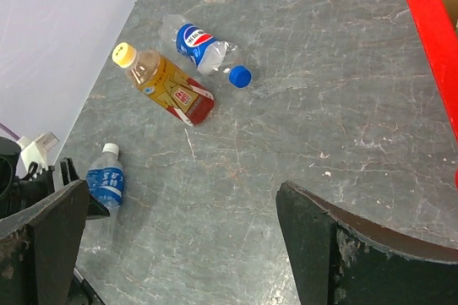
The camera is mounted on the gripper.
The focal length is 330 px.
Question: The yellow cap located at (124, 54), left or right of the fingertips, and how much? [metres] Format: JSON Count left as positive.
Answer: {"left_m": 0.075}

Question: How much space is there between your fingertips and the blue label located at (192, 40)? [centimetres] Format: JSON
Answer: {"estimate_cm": 44.7}

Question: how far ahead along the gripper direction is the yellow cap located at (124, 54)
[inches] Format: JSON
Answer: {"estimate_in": 11.4}

